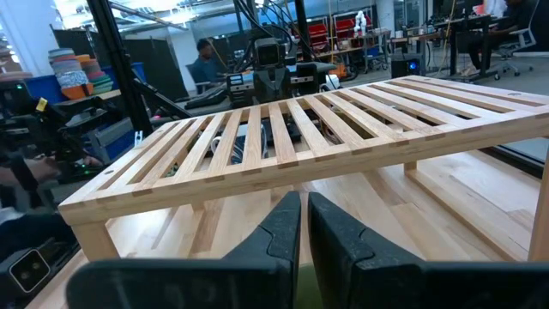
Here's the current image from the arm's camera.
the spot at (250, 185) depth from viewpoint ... 8.5 in
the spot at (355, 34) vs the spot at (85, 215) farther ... The spot at (355, 34)
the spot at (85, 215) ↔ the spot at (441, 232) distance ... 15.6 in
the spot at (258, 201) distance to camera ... 21.2 in
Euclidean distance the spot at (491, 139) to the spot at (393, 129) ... 2.9 in
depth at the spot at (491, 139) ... 8.5 in
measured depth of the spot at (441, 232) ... 14.2 in
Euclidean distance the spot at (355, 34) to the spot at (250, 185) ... 221.7 in
